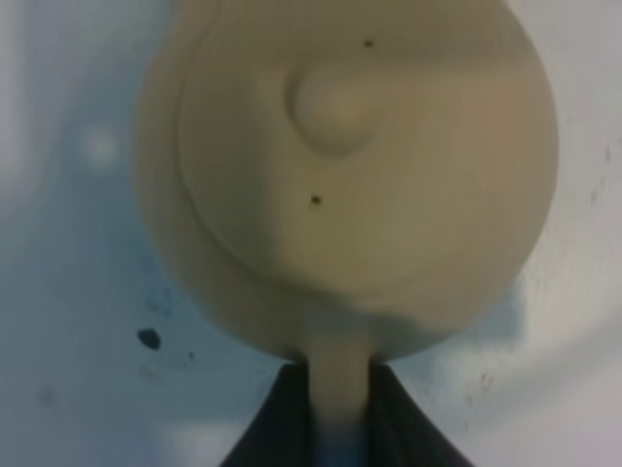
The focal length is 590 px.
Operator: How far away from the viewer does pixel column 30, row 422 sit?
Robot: Its depth is about 7.2 in.
